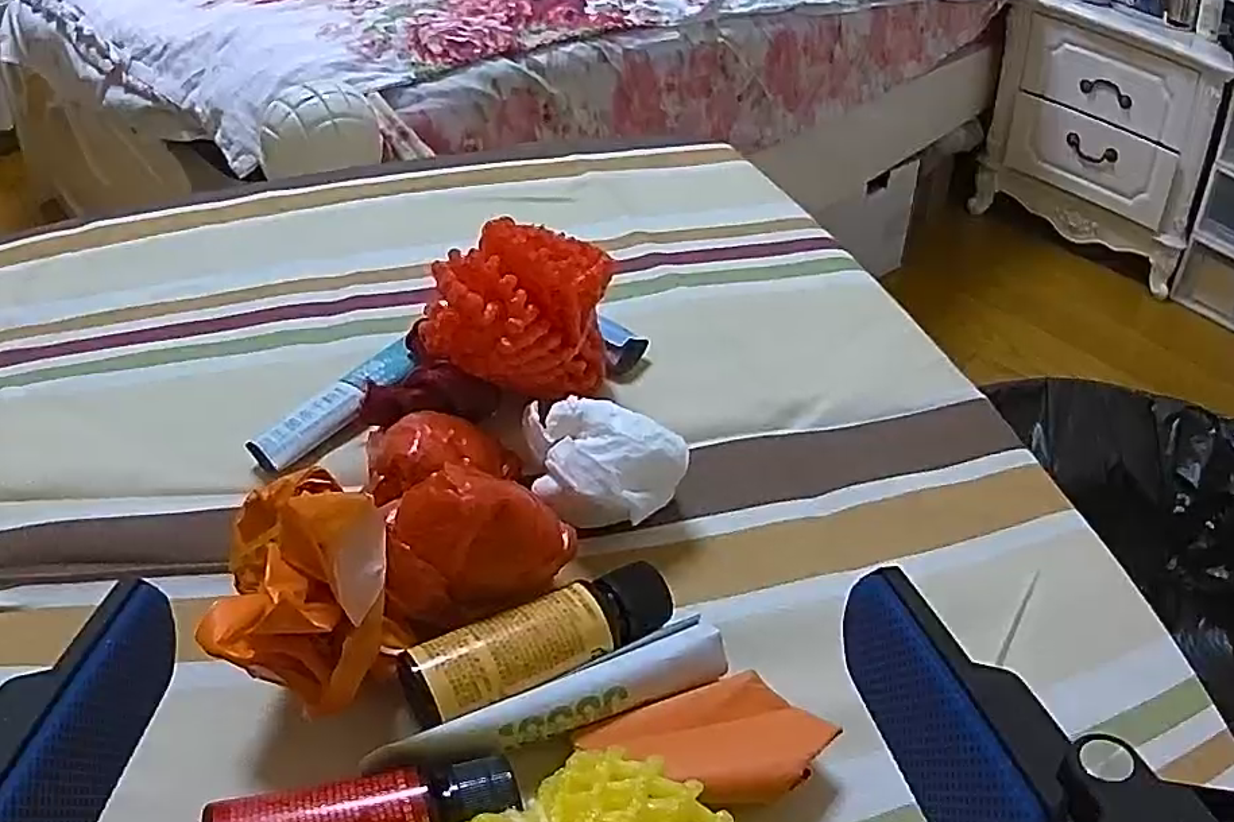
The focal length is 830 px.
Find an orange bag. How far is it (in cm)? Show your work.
Pixel: (414, 446)
Edges: (366, 464), (493, 439)
Apparent size = sqrt((493 - 366)^2 + (464 - 439)^2) = 129 px
Physical size ≈ 3.8 cm
Distance = focal length * physical size / apparent size = 830 * 3.8 / 129 = 24.4 cm
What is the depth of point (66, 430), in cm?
29.3
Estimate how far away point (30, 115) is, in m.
1.784
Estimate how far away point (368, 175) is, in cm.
46.3
